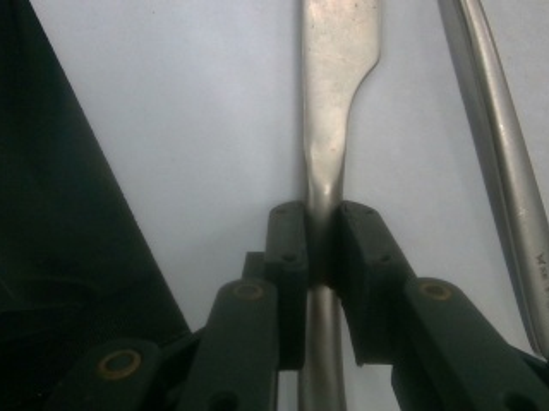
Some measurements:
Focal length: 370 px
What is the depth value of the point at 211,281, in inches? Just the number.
4.4
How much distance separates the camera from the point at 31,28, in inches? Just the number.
3.9
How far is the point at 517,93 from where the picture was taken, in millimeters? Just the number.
102
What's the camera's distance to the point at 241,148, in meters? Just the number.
0.105
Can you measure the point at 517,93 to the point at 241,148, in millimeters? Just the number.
80
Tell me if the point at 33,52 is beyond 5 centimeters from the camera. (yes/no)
Yes
